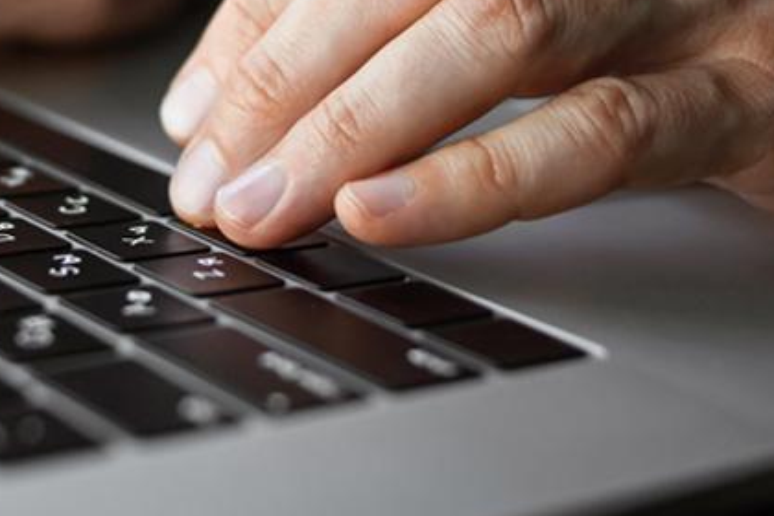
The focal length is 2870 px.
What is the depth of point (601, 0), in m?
0.538
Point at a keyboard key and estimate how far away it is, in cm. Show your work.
Position in the image: (347, 340)
Opposite edges: (222, 299), (467, 378)
Span in pixels = sqrt((467 - 222)**2 + (378 - 299)**2) = 257 px
Actual span ~ 4.3 cm
Distance from the camera = focal length * actual span / span in pixels = 2870 * 4.3 / 257 = 48.0 cm
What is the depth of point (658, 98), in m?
0.531
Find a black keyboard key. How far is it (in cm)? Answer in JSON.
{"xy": [59, 150], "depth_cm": 60.9}
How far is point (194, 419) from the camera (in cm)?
44.7
